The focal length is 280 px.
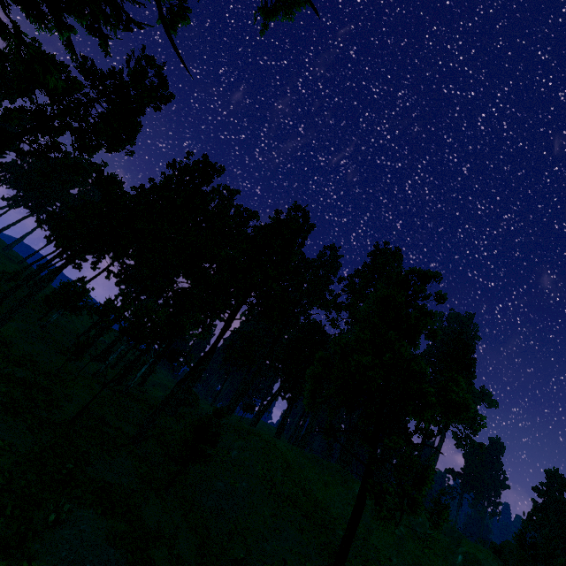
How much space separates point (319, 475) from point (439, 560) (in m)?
14.6

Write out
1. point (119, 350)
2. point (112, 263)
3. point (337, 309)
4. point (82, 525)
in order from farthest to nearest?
point (112, 263), point (337, 309), point (119, 350), point (82, 525)

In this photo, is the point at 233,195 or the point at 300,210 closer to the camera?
the point at 300,210

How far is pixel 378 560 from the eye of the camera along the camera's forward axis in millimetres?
25484

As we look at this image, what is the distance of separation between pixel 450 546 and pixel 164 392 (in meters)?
52.9

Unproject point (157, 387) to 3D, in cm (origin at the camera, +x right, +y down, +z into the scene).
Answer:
(-2726, 2283, 6166)

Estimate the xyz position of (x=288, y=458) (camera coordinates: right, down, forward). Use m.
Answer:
(0.67, 20.57, 33.16)

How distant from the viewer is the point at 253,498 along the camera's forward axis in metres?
24.9

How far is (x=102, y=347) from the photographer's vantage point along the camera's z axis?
214 ft

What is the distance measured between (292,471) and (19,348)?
101 feet

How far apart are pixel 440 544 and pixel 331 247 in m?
50.3

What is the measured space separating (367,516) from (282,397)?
2514cm

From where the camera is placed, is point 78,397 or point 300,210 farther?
point 300,210

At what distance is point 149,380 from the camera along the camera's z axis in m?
67.3

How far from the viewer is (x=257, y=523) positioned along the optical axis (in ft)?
75.5

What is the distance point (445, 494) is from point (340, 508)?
41.0 meters

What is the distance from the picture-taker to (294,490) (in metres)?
28.8

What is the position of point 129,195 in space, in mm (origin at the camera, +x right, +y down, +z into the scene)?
(-17875, -10251, 32969)

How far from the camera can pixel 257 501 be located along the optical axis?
81.7ft

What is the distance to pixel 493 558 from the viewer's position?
31594 millimetres

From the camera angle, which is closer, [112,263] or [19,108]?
[19,108]

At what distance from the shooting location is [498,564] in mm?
30875

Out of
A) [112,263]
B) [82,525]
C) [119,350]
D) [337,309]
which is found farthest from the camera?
[112,263]
